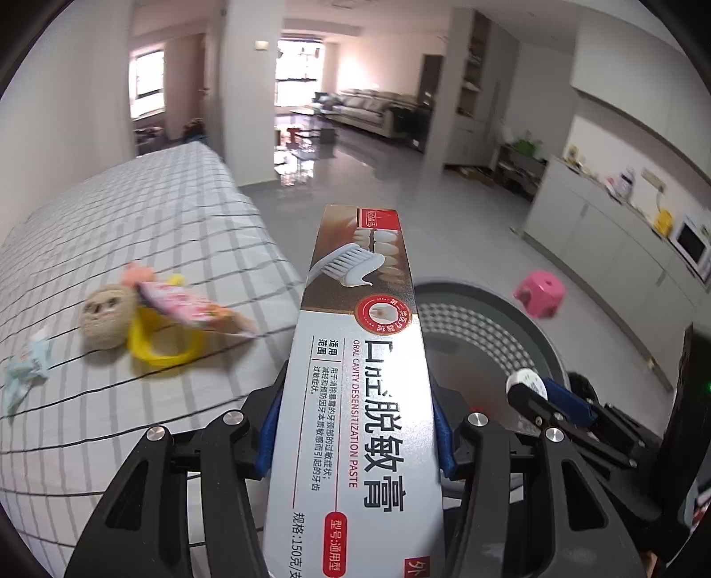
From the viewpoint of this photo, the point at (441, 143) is 291.7 centimeters away.
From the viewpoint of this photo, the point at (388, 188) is 246.2 centimeters away.
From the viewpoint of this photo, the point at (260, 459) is 6.4 centimeters away.
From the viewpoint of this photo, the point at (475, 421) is 7.3 centimeters away.
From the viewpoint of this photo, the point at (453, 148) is 296.8 centimeters away.
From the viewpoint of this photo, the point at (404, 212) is 210.0 centimeters away.
